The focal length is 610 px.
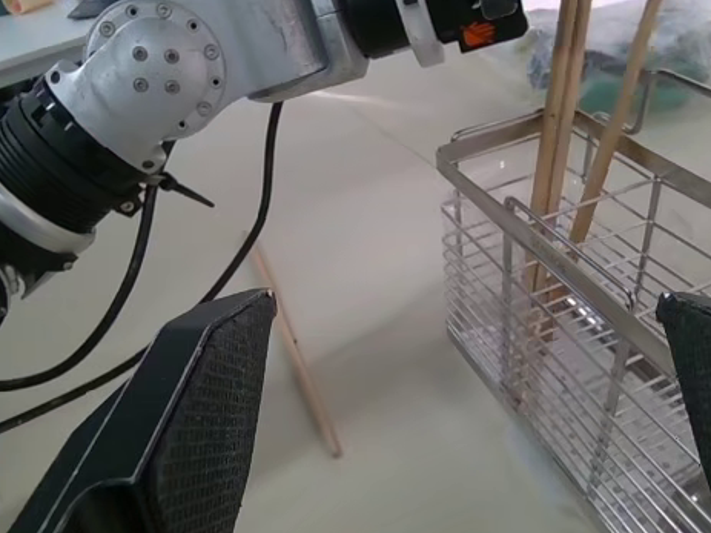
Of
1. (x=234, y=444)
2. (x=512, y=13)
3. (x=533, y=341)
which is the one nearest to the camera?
(x=234, y=444)

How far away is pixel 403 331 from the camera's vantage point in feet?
1.305

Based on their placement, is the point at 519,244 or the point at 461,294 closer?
the point at 519,244

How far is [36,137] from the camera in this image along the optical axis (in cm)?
23.7

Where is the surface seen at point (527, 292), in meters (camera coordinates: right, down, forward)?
(0.082, 0.012, 0.284)

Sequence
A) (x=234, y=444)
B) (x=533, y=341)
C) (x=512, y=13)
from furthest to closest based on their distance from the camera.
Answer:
1. (x=533, y=341)
2. (x=512, y=13)
3. (x=234, y=444)

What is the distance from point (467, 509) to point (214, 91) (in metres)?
0.226

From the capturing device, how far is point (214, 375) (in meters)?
0.075

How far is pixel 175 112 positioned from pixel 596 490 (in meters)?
0.255

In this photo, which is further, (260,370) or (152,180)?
(152,180)

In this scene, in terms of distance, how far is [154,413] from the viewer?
0.065 m

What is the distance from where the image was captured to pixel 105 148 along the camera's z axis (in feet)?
0.793

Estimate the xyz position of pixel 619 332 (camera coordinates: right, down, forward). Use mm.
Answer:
(89, 22, 200)

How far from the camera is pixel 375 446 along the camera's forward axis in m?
0.330

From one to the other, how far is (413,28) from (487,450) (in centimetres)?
21.5

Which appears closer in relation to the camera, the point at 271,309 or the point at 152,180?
the point at 271,309

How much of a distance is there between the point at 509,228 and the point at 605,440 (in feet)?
0.321

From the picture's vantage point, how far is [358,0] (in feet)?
0.783

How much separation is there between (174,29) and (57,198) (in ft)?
0.268

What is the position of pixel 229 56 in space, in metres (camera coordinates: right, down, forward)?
(-0.050, -0.085, 0.244)

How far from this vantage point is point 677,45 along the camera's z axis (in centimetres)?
57.9

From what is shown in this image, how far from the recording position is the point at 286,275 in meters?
0.455

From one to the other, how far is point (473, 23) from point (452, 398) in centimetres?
20.8
